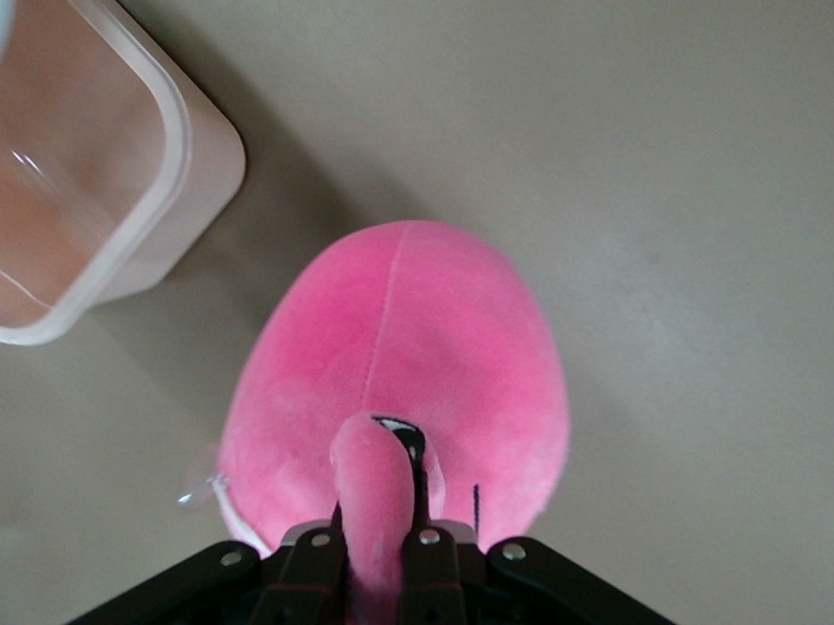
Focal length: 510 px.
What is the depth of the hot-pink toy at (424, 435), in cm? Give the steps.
Real span ≈ 12.6 cm
Endpoints: (267, 323), (536, 515)
Span in the image = √((536 − 267)² + (515 − 323)²) = 330 px
Distance = focal length × real span / span in the image = 510 × 12.6 / 330 = 19.5 cm
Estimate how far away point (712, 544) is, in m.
0.447
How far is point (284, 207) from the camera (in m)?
0.456
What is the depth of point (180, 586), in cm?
10.0
